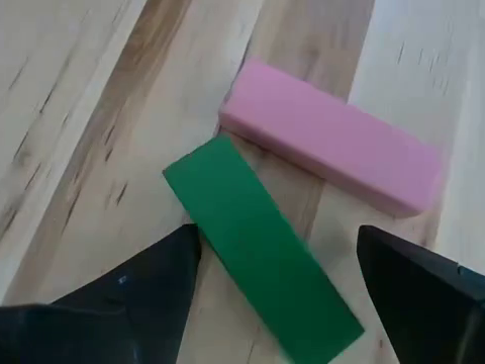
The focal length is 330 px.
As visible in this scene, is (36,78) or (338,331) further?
(36,78)

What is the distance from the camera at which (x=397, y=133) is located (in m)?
0.093

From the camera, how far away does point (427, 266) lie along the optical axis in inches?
2.92

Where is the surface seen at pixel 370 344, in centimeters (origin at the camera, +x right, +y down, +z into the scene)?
(3.8, 4.9, 9.7)

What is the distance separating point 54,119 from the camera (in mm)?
106

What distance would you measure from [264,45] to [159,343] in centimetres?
9.6

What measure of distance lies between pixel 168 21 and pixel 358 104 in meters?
0.071

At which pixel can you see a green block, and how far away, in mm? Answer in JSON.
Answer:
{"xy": [262, 247], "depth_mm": 89}

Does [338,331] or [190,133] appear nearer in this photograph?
[338,331]

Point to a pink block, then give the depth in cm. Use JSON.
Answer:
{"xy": [332, 146], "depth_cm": 9.3}

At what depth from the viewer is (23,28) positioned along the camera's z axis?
11.2cm

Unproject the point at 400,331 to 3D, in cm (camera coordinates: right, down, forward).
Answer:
(4.1, 3.8, 8.2)

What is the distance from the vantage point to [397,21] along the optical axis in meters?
0.117

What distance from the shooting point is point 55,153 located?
4.10 inches

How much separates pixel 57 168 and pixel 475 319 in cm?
11.4

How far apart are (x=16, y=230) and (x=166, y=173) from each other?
5.0cm

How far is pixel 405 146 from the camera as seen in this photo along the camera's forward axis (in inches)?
3.67

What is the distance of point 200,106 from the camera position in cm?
10.8

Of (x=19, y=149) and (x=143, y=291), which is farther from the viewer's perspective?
(x=19, y=149)
